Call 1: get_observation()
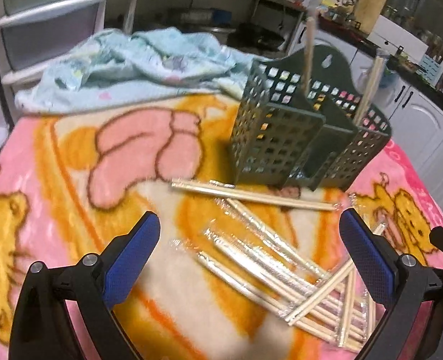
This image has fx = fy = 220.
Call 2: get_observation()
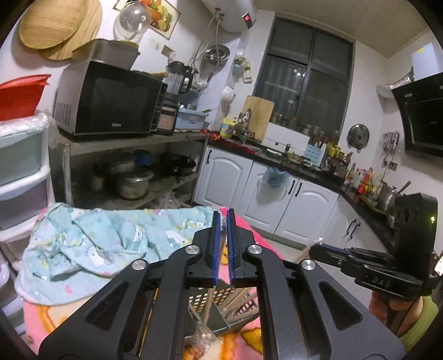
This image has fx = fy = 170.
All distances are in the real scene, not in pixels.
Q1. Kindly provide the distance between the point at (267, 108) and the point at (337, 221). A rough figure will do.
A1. about 135 cm

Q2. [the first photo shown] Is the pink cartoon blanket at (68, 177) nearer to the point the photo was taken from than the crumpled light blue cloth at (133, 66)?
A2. yep

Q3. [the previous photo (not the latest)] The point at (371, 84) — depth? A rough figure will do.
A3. about 22 cm

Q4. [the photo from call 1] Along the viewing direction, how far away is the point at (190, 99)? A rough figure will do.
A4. about 34 cm

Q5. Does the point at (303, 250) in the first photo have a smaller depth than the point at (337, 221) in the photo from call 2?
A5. yep

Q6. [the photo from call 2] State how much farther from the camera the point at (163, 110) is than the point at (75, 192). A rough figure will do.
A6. about 22 cm

